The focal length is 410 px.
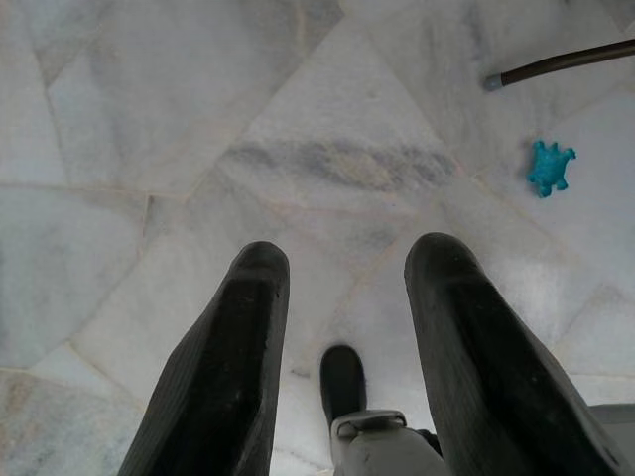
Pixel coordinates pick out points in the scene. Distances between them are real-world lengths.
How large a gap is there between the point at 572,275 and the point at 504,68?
37.0 cm

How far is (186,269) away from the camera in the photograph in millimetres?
674

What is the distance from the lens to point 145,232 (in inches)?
26.83

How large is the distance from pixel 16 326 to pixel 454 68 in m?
0.866

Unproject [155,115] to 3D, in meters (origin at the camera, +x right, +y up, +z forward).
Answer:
(-0.292, 0.220, 0.701)

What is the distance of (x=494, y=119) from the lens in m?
0.685

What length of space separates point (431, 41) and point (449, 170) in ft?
0.767

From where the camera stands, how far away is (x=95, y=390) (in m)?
0.659

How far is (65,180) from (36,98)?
0.540 ft

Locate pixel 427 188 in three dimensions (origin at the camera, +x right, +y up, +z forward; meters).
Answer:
(0.176, 0.087, 0.677)

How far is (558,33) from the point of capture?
700 millimetres

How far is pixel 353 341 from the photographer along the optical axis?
65.6 centimetres

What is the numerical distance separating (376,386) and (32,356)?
572 millimetres

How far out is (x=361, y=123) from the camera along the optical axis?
69.0 centimetres

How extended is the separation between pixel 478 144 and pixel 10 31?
861 millimetres

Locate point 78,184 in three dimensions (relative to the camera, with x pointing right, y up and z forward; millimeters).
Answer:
(-422, 97, 692)

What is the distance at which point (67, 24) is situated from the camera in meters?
0.725

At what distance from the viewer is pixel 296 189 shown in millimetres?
682
